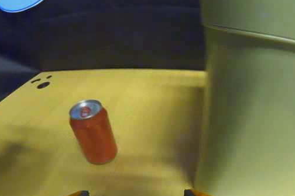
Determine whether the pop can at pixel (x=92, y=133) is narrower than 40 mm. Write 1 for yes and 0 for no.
0
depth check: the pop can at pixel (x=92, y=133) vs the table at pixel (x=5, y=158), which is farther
The table.
